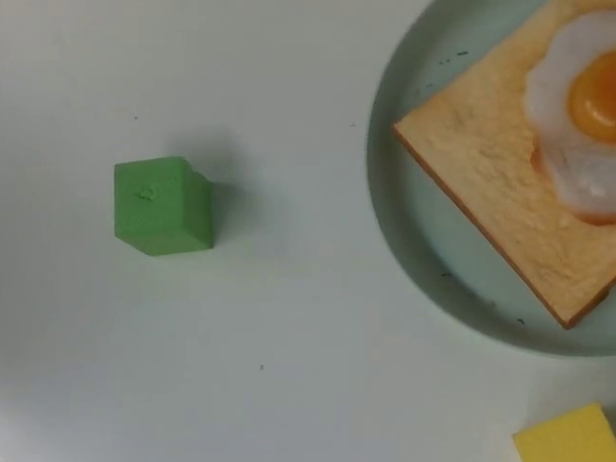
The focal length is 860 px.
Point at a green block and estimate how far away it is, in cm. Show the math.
Location: (161, 190)
Opposite edges: (114, 209), (210, 203)
Span in the image = √((210 - 114)² + (209 - 203)²) = 96 px
Real span ≈ 4.5 cm
Depth = focal length · real span / span in the image = 860 · 4.5 / 96 = 40.3 cm
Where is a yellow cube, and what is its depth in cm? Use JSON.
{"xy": [568, 447], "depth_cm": 32.3}
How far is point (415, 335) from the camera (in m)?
0.38
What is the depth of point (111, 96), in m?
0.45
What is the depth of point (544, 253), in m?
0.35
